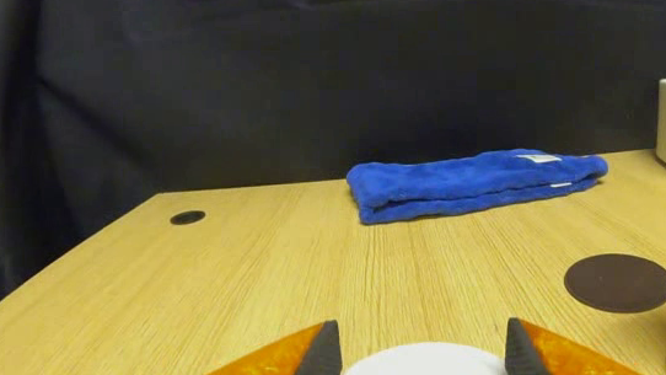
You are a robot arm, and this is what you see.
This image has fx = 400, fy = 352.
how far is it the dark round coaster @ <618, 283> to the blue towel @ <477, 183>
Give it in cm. 26.2 cm
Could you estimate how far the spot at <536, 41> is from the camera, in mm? 531 mm
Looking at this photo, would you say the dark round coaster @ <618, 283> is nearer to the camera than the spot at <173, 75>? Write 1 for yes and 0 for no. 1
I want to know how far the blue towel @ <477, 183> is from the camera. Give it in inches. 19.8 in
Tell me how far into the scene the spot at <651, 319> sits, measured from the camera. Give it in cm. 21.2 cm
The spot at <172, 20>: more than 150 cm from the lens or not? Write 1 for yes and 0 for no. 0
